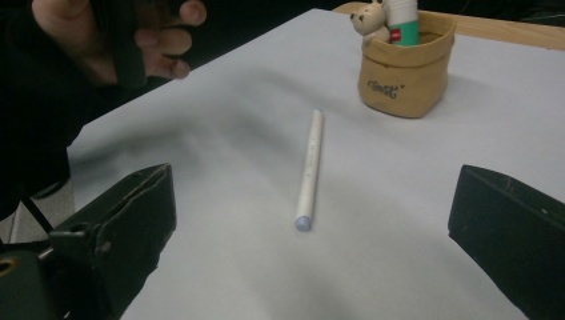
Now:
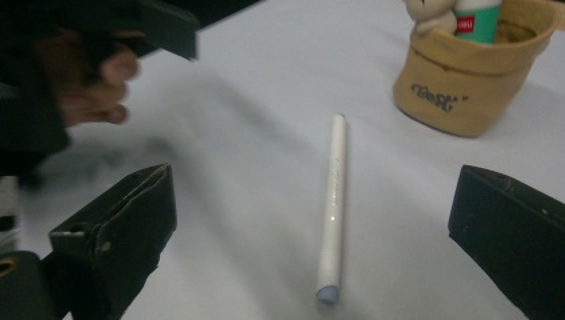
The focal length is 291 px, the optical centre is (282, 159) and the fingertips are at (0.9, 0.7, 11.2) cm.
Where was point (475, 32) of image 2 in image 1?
[402, 39]
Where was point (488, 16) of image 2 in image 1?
[409, 28]
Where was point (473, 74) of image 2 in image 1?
[403, 67]
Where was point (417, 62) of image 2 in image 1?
[368, 64]
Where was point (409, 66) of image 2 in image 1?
[364, 68]
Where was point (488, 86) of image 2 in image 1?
[415, 75]
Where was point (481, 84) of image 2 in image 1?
[411, 74]
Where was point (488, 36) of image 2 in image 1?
[411, 41]
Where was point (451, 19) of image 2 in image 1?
[384, 31]
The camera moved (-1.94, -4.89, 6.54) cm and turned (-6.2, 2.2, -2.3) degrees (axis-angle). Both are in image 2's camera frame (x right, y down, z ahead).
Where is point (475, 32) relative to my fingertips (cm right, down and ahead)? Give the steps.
Same point in image 1: (402, 39)
Lens distortion: small
With the camera's turn undone = (402, 39) rotated by (6.2, -2.2, 2.3) degrees = (400, 8)
Shift in x = 400 - 475 = -75 px
Pixels from centre = 400 - 282 = 118 px
Depth = (focal length * move right - pixels from centre * move ahead) / shift = (291 * (-1.94) - 118 * 6.54) / (-75) = (-564.54 - 771.72) / (-75) = -1336.26 / (-75) = 17.8 cm
Right of the camera: about 11.9 cm
Down from the camera: about -7.9 cm
Offset = (right, down, depth) - fingertips = (11.9, -7.9, 17.8) - (0.9, 0.7, 11.2) = (11.0, -8.6, 6.6) cm
Between the fingers? no
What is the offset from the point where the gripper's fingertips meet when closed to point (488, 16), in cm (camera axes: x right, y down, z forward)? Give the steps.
Same point in image 1: (409, 28)
Lens distortion: small
With the camera's turn undone = (409, 28) rotated by (6.2, -2.2, 2.3) degrees = (409, -4)
Shift in x = 409 - 488 = -79 px
Pixels from centre = 409 - 282 = 127 px
Depth = (focal length * move right - pixels from centre * move ahead) / shift = (291 * (-1.94) - 127 * 6.54) / (-79) = (-564.54 - 830.58) / (-79) = -1395.12 / (-79) = 17.7 cm
Right of the camera: about 12.7 cm
Down from the camera: about -8.8 cm
Offset = (right, down, depth) - fingertips = (12.7, -8.8, 17.7) - (0.9, 0.7, 11.2) = (11.8, -9.5, 6.5) cm
Between the fingers? no
